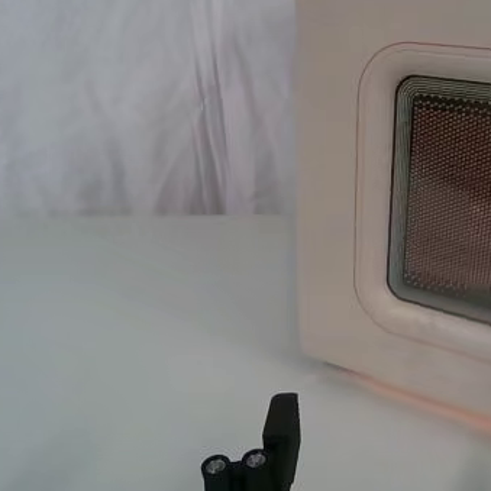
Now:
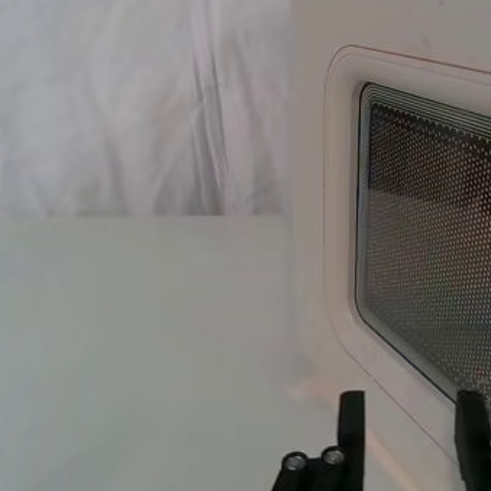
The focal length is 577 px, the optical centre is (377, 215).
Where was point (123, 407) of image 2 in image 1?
[127, 406]
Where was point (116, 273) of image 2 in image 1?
[119, 272]
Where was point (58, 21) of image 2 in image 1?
[60, 21]
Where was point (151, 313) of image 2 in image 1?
[154, 312]
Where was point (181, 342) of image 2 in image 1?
[184, 341]
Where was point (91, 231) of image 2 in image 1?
[94, 230]
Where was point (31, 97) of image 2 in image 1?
[33, 97]
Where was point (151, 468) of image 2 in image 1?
[155, 467]
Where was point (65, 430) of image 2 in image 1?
[70, 429]
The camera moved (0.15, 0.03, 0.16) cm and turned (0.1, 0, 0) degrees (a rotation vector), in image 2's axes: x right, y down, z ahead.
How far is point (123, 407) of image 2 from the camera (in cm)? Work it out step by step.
Match in image 1: (127, 406)
Lens distortion: small
Corrected for the turn = (127, 406) rotated by (-0.1, 0, 0) degrees = (127, 407)
Parallax in x = 127 - 123 = 4 px, too small to triangulate
Depth by eye ≈ 34.5 cm
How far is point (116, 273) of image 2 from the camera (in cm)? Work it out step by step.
Match in image 1: (119, 272)
Lens distortion: small
Corrected for the turn = (119, 272) rotated by (-0.1, 0, 0) degrees = (119, 273)
Parallax in x = 119 - 116 = 3 px, too small to triangulate
Depth by eye ≈ 50.0 cm
